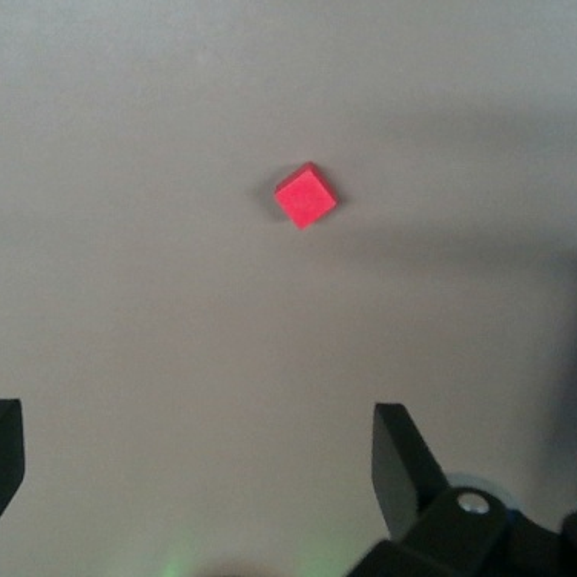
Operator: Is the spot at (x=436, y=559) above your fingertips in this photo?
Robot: No
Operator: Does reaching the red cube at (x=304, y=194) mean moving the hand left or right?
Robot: Right
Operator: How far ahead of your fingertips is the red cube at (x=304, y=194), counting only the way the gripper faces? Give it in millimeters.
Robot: About 289 mm
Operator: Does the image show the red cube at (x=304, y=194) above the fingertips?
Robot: Yes
